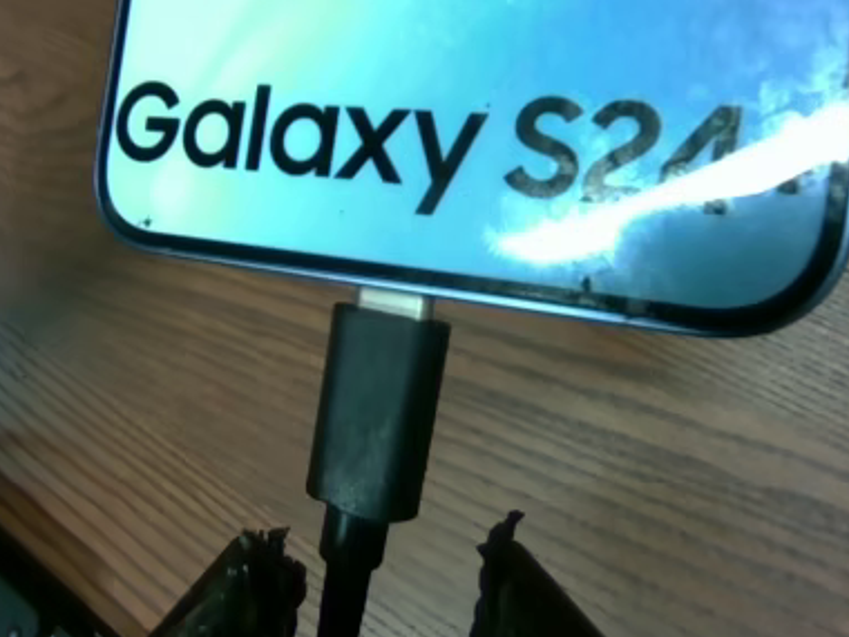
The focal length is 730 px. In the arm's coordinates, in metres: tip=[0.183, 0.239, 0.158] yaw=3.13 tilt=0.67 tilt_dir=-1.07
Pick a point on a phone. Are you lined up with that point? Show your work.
Phone: at (517, 108)
Going straight down, the gripper lands at: (392, 575)
Error right in the image ≈ 0.024 m
Error up in the image ≈ 0.048 m
Image right, in the arm's axes = (cos(yaw), sin(yaw)) = (cos(3.13), sin(3.13)) = (-1.000, 0.012)
Image up, in the arm's axes = (-sin(yaw), cos(yaw)) = (-0.012, -1.000)
Move = error right × image right + error up × image up = 0.024 × (-1.000, 0.012) + 0.048 × (-0.012, -1.000) = (-0.025, -0.048) m
Goal = tip + move = (0.183, 0.239) + (-0.025, -0.048) = (0.158, 0.191) m
Length of the move = √((-0.025)² + (-0.048)²) = 0.054 m
Lined up (within 0.02 m)? 0.054 ≥ 0.02, so no
